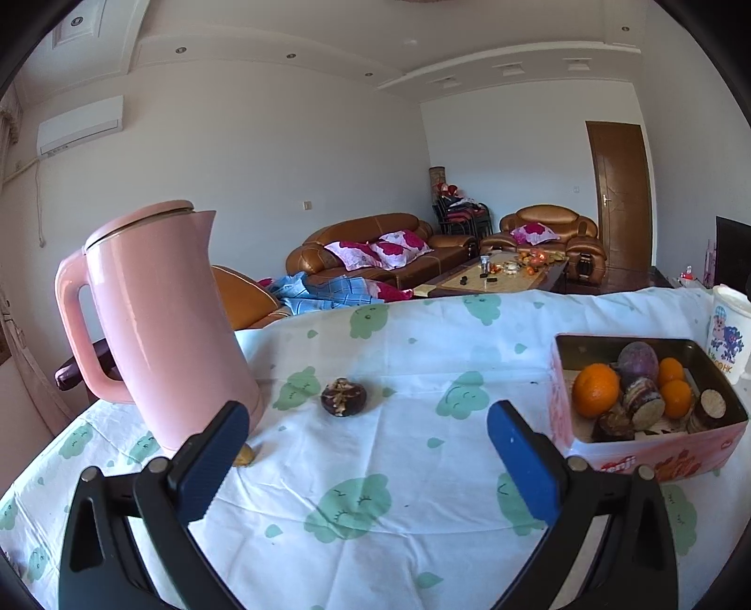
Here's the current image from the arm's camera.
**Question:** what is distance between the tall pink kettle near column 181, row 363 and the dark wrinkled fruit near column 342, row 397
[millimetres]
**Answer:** 149 millimetres

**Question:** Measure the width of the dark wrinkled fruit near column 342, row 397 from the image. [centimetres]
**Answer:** 4 centimetres

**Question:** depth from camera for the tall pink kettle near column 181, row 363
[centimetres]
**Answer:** 21 centimetres

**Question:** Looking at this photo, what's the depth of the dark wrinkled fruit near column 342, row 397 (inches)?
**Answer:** 10 inches

